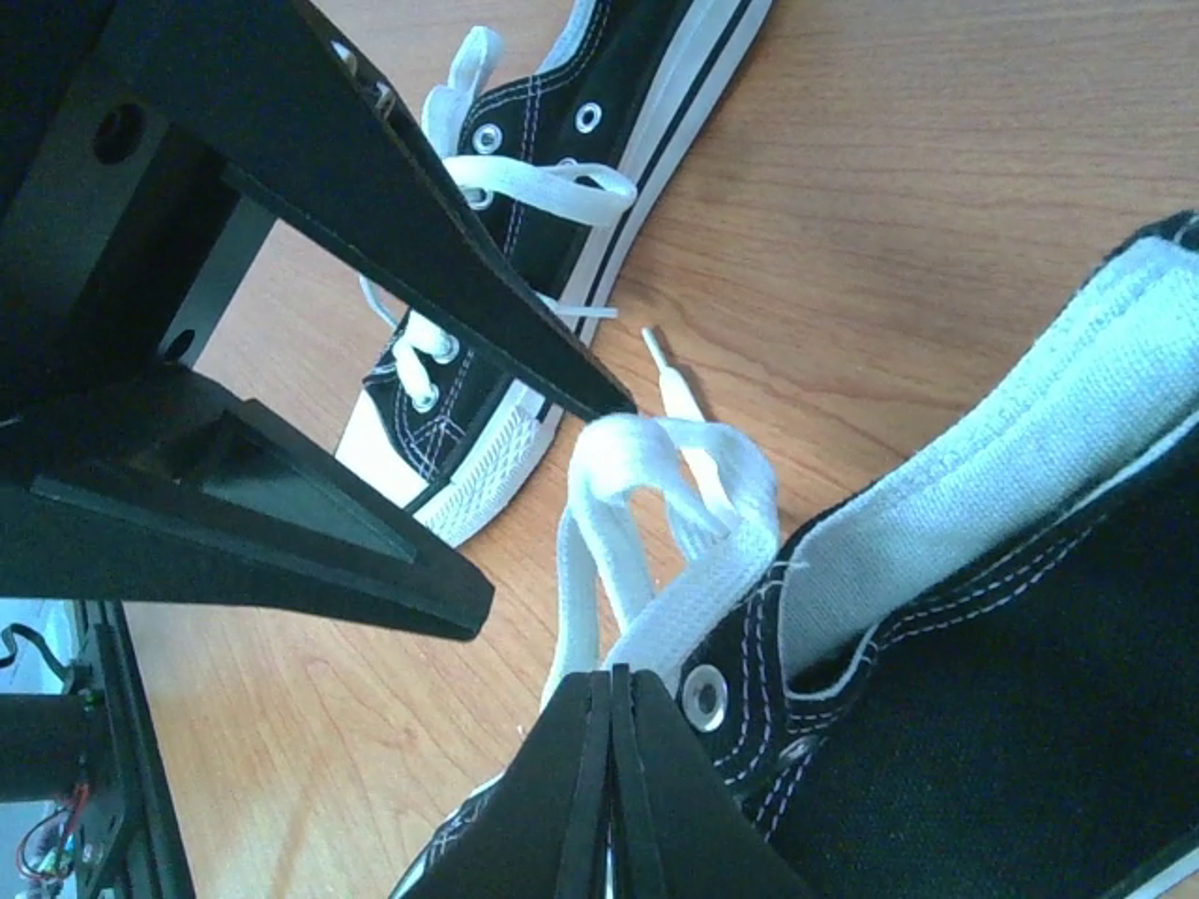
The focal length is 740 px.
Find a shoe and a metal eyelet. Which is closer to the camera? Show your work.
Shoe: pixel (564, 154), depth ≈ 22.3 cm
Metal eyelet: pixel (705, 688), depth ≈ 11.1 cm
Comparison: 11.1 < 22.3
Answer: metal eyelet
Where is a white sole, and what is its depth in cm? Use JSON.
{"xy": [514, 441], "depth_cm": 23.4}
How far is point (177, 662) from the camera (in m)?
0.42
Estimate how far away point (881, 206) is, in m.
0.18
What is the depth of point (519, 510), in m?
0.25
